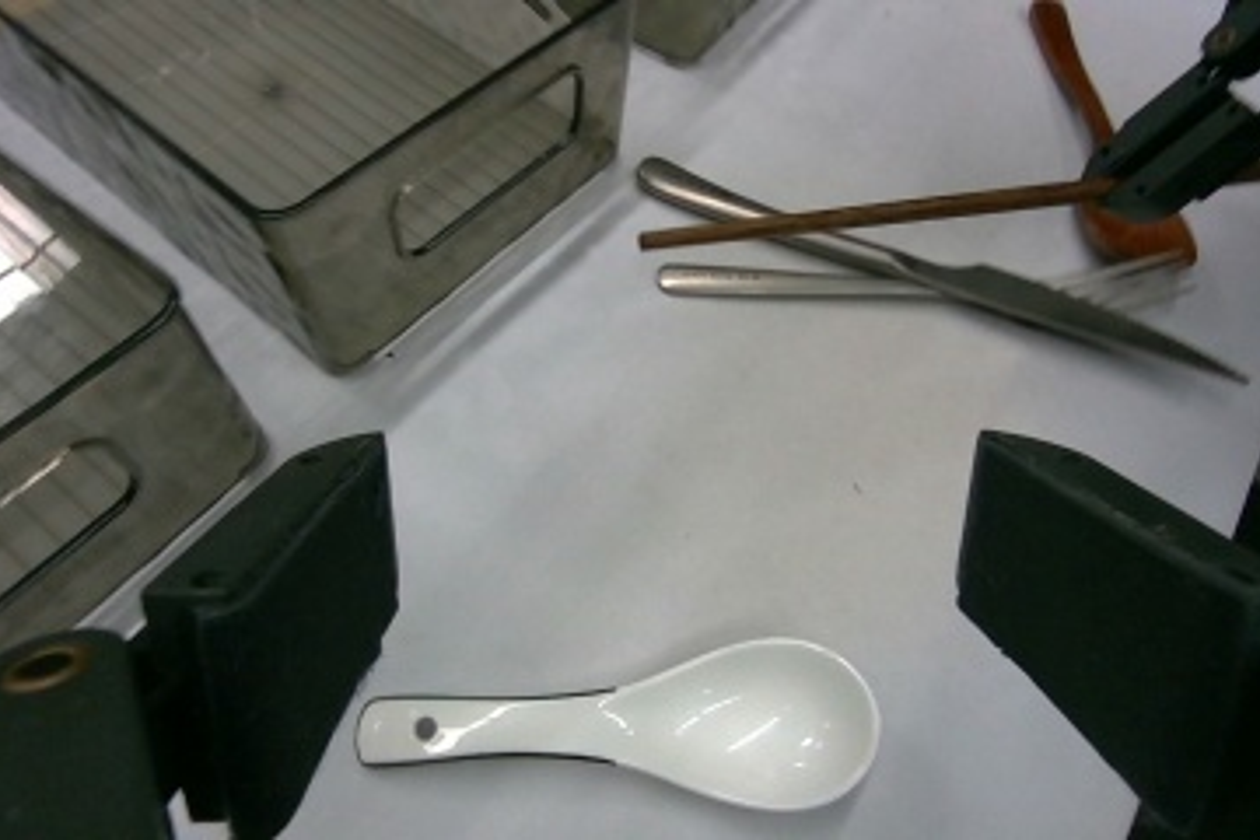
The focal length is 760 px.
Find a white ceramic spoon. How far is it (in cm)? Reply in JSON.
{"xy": [663, 722], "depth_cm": 20.1}
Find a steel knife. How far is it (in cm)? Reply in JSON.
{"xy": [999, 292], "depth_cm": 28.2}
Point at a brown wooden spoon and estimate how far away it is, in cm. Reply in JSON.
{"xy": [1083, 89], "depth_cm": 34.6}
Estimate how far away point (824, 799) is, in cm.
18.9
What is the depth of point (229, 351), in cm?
25.5
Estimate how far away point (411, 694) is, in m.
0.209
